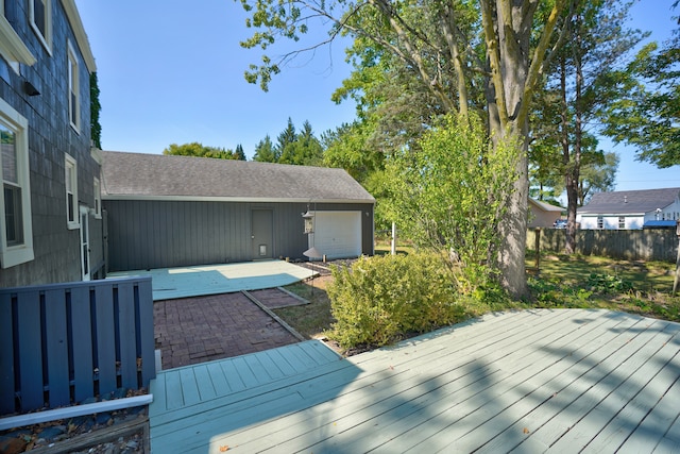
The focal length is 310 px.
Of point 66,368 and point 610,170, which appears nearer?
point 66,368

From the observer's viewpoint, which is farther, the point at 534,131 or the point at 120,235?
the point at 534,131

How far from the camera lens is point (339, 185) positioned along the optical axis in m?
14.8

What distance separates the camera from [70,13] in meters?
5.27

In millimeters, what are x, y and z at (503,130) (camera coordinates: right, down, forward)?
(3179, -1885, 5977)

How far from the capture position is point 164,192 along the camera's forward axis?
10.2m

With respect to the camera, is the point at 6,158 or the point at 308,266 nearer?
the point at 6,158

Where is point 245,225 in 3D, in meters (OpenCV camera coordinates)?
(-3.56, -0.04, 11.60)

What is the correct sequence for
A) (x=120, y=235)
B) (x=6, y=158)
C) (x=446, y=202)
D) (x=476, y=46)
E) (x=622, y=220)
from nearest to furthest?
1. (x=6, y=158)
2. (x=446, y=202)
3. (x=120, y=235)
4. (x=476, y=46)
5. (x=622, y=220)

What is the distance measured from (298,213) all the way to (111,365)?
10064 millimetres

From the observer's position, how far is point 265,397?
8.70ft

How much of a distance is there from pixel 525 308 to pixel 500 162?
255cm

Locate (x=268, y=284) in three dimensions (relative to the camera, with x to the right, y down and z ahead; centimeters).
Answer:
(-186, 149, 796)

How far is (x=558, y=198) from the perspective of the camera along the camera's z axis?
171 ft

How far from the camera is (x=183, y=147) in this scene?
32.6m

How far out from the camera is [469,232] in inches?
211

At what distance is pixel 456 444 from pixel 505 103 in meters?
5.90

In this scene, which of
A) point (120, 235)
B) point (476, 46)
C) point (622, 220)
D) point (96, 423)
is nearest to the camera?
point (96, 423)

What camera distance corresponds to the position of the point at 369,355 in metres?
3.43

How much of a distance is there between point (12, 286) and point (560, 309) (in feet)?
23.6

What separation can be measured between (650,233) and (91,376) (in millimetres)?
18075

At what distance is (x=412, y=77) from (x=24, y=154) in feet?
41.7

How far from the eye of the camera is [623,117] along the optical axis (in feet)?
40.0
